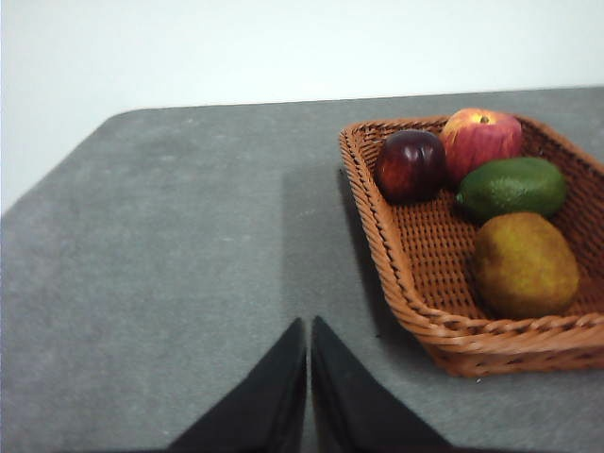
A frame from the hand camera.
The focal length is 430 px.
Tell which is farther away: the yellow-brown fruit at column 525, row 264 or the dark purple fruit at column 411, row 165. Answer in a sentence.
In this photo, of the yellow-brown fruit at column 525, row 264 and the dark purple fruit at column 411, row 165, the more distant one is the dark purple fruit.
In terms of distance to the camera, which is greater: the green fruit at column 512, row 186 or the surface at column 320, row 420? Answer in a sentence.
Comparing the green fruit at column 512, row 186 with the surface at column 320, row 420, the object at greater depth is the green fruit at column 512, row 186.
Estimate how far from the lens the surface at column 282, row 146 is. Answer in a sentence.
In this image, the depth of the surface at column 282, row 146 is roughly 549 mm.
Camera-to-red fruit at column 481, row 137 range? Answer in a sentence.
The camera sees the red fruit at column 481, row 137 at a depth of 363 mm.
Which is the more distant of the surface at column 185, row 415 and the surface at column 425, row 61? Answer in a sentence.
Comparing the surface at column 425, row 61 and the surface at column 185, row 415, the more distant object is the surface at column 425, row 61.
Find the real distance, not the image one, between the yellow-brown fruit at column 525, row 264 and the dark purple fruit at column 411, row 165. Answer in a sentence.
The dark purple fruit at column 411, row 165 lies at a distance from the yellow-brown fruit at column 525, row 264 of about 139 mm.
